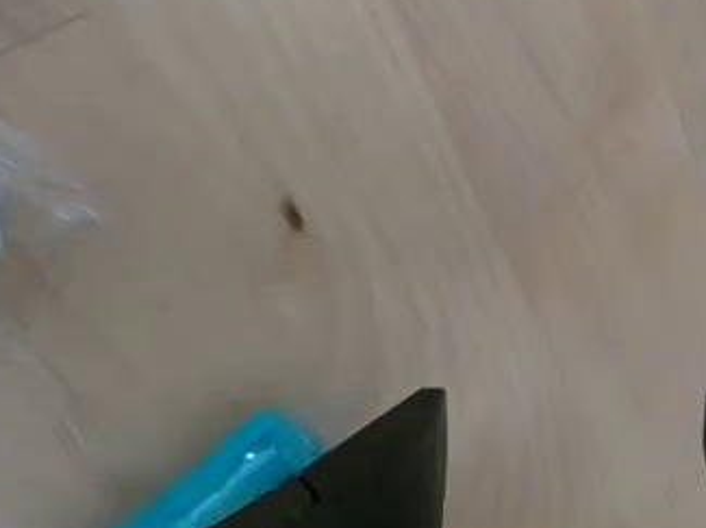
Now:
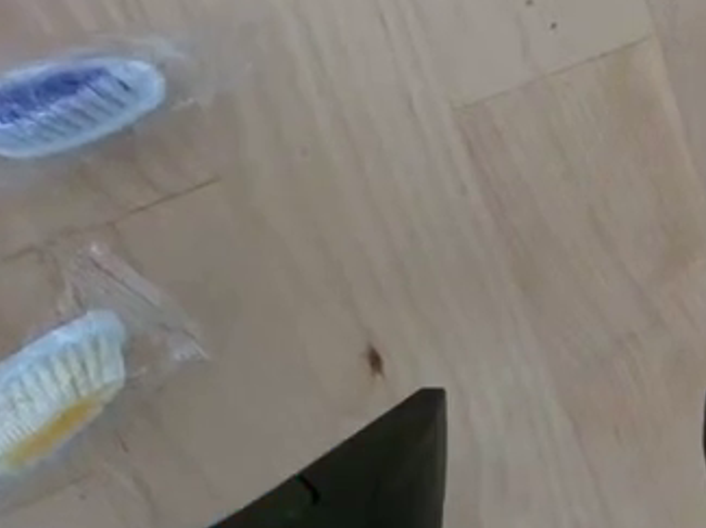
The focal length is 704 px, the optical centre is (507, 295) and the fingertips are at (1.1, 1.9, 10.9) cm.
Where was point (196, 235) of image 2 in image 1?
[67, 78]
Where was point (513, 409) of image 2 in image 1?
[458, 280]
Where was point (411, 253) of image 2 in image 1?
[322, 93]
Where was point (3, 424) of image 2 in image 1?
out of view
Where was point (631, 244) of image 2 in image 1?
[571, 81]
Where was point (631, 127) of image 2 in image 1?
out of view
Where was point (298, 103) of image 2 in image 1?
out of view
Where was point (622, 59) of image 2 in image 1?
out of view
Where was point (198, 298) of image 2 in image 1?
[81, 153]
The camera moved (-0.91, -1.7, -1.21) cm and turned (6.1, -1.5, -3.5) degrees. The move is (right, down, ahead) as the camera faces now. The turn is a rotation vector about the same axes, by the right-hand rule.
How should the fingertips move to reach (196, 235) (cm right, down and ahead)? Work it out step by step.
Match in image 1: (67, 78)
Lens distortion: small
With the camera's turn undone = (67, 78) rotated by (-6.1, 1.5, 3.5) degrees = (115, 136)
Parallax in y = 136 − 235 = -99 px
Pixels from centre = 136 − 295 = -159 px
Depth = (focal length × move down − pixels from centre × move ahead) ÷ parallax = (704 × (-1.7) − (-159) × (-1.21)) ÷ (-99) = (-1196.8 − 192.39) ÷ (-99) = -1389.19 ÷ (-99) = 14.0 cm
Right of the camera = (x − centre x) × depth ÷ focal length = (196 − 507) × 14.0 ÷ 704 = -6.2 cm
Down from the camera = (y − centre y) × depth ÷ focal length = (235 − 295) × 14.0 ÷ 704 = -1.2 cm
From the fingertips = (right, down, depth) − fingertips = (-6.2, -1.2, 14.0) − (1.1, 1.9, 10.9) = (-7.3, -3.1, 3.1) cm
Would closing now pinch that exact spot? no
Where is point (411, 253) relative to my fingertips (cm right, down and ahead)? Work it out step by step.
Match in image 1: (322, 93)
Lens distortion: small
With the camera's turn undone = (322, 93) rotated by (-6.1, 1.5, 3.5) degrees = (356, 163)
Parallax in y = 163 − 253 = -90 px
Pixels from centre = 163 − 295 = -132 px
Depth = (focal length × move down − pixels from centre × move ahead) ÷ parallax = (704 × (-1.7) − (-132) × (-1.21)) ÷ (-90) = (-1196.8 − 159.72) ÷ (-90) = -1356.52 ÷ (-90) = 15.1 cm
Right of the camera = (x − centre x) × depth ÷ focal length = (411 − 507) × 15.1 ÷ 704 = -2.1 cm
Down from the camera = (y − centre y) × depth ÷ focal length = (253 − 295) × 15.1 ÷ 704 = -0.9 cm
From the fingertips = (right, down, depth) − fingertips = (-2.1, -0.9, 15.1) − (1.1, 1.9, 10.9) = (-3.2, -2.8, 4.2) cm
Would closing now pinch that exact spot? no
